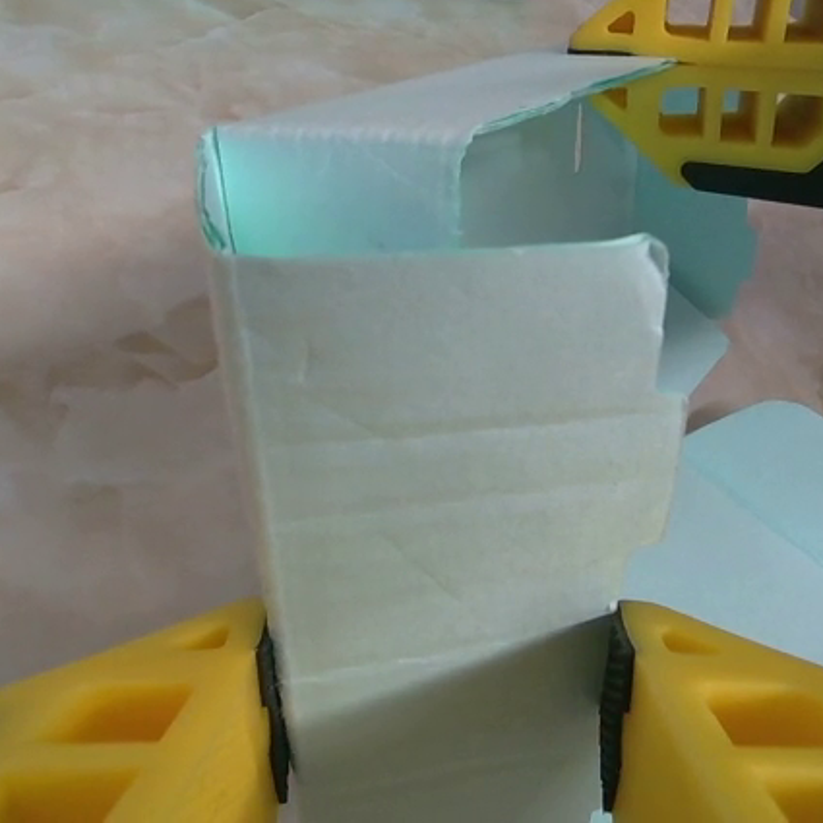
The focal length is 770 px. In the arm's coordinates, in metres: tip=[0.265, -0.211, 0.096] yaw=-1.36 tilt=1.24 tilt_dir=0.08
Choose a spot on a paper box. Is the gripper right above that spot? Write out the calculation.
Paper box: at (463, 349)
Where the gripper would land: (446, 642)
Offset right in the picture ≈ -0.014 m (measured in the arm's xy plane; from this camera angle, the point appears right of the landing spot)
Offset up in the picture ≈ 0.008 m
Picture right, in the arm's axes = (cos(yaw), sin(yaw)) = (cos(-1.36), sin(-1.36)) = (0.209, -0.978)
Picture up, in the arm's axes = (-sin(yaw), cos(yaw)) = (0.978, 0.209)
Move = offset right × picture right + offset up × picture up = -0.014 × (0.209, -0.978) + 0.008 × (0.978, 0.209) = (0.005, 0.015) m
Goal = tip + move = (0.265, -0.211) + (0.005, 0.015) = (0.270, -0.196) m
Distance to move = √(0.005² + 0.015²) = 0.016 m
Lined up (within 0.02 m)? 0.016 < 0.02, so yes
